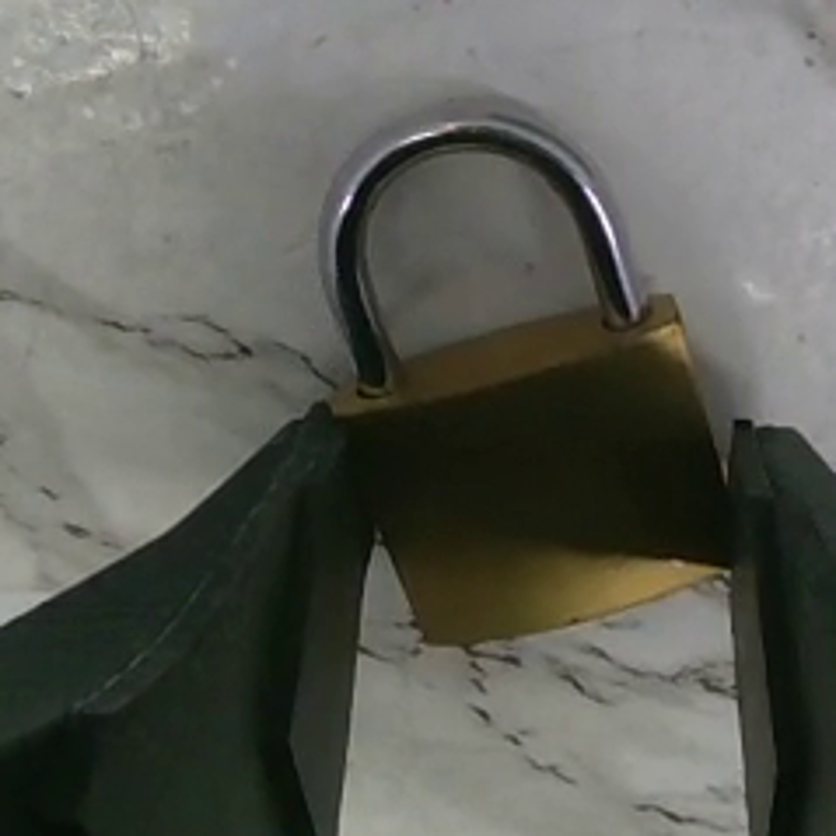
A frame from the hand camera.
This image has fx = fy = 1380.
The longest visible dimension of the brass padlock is 2 in.
